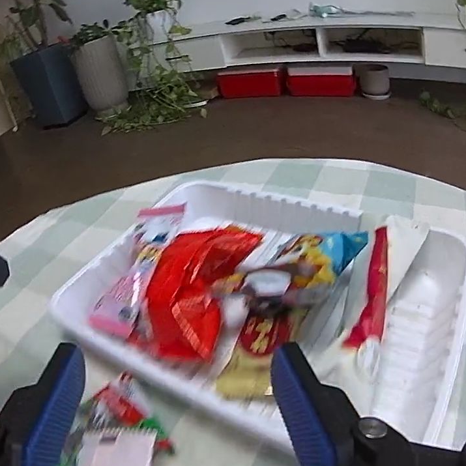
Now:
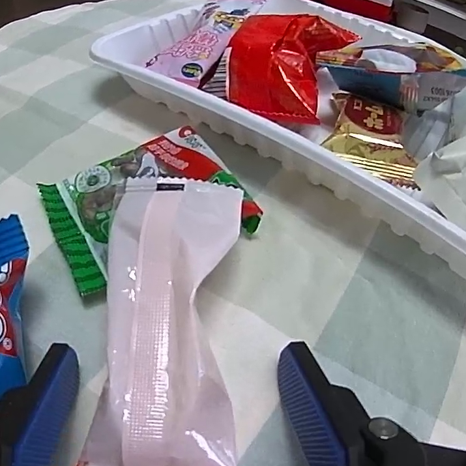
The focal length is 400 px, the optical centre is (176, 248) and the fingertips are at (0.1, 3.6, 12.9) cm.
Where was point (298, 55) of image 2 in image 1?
[196, 296]
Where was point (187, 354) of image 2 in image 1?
out of view
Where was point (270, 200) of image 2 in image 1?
[187, 425]
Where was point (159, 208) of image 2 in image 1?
[100, 458]
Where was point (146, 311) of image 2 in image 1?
out of view
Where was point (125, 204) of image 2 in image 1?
[82, 454]
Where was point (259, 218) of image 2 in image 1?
[173, 448]
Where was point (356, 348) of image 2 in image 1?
out of view
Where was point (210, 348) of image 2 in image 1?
out of view
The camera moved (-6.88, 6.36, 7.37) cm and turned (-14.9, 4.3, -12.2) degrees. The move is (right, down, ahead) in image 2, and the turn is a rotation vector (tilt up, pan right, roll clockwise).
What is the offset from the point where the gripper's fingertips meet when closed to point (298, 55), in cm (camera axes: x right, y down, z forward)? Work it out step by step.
Match in image 1: (196, 296)
Lens distortion: too large to triangulate
Depth by eye ≈ 18.5 cm
Right of the camera ≈ 6.4 cm
Down from the camera ≈ -10.1 cm
From the fingertips = (right, down, depth) - fingertips = (6.4, -10.1, 18.5) - (0.1, 3.6, 12.9) = (6.3, -13.7, 5.6) cm
Between the fingers? no
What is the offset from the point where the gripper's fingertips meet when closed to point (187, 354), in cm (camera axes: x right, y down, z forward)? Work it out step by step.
Match in image 1: out of view, so can't triangulate
Depth by eye ≈ 11.0 cm
Right of the camera = (x - centre x) × depth / focal length = (187 - 176) × 11.0 / 400 = 0.3 cm
Down from the camera = (y - centre y) × depth / focal length = (354 - 248) × 11.0 / 400 = 2.9 cm
From the fingertips = (right, down, depth) - fingertips = (0.3, 2.9, 11.0) - (0.1, 3.6, 12.9) = (0.2, -0.7, -1.9) cm
Between the fingers? maybe
